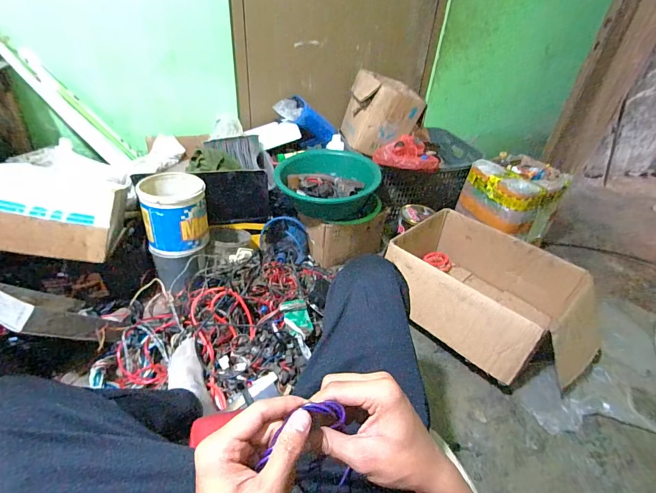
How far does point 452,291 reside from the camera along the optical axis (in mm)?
953

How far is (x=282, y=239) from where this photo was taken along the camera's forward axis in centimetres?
128.5

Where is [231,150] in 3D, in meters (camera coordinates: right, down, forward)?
(-0.334, -0.334, 1.198)

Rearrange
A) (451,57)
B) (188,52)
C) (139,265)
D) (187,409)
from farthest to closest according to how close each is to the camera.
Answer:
(451,57) → (188,52) → (139,265) → (187,409)

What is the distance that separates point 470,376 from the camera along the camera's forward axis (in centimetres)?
94.3

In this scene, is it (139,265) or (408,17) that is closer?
(139,265)

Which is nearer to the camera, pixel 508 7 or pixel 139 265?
pixel 139 265

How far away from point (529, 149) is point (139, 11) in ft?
5.900

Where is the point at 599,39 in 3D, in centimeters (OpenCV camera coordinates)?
(107.8, -81.9, 136.8)

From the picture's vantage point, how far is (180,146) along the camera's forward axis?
1302mm

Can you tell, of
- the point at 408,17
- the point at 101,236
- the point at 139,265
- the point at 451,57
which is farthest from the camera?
the point at 451,57

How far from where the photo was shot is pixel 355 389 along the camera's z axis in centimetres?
28.6

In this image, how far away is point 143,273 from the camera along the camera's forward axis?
1.076 m

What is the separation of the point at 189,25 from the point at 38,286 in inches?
37.45

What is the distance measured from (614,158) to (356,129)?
1983 millimetres

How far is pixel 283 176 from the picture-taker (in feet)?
3.839

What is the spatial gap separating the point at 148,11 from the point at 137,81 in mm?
225

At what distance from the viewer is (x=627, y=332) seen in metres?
1.091

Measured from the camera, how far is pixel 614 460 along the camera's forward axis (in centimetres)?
79.3

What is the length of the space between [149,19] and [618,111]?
8.201 ft

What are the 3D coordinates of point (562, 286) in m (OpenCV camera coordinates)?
(0.722, 0.123, 1.062)

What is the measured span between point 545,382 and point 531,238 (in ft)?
2.107

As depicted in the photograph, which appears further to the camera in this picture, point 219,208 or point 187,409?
point 219,208
